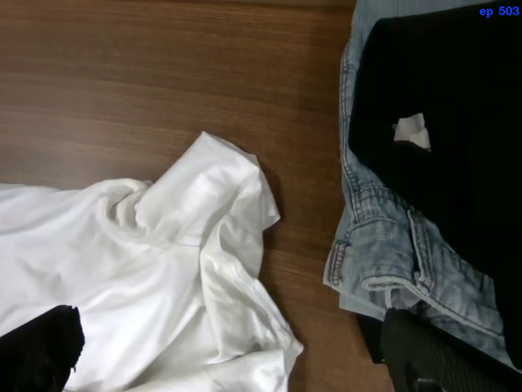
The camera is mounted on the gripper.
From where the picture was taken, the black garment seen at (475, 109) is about 21.4 centimetres away.
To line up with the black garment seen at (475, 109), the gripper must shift right.
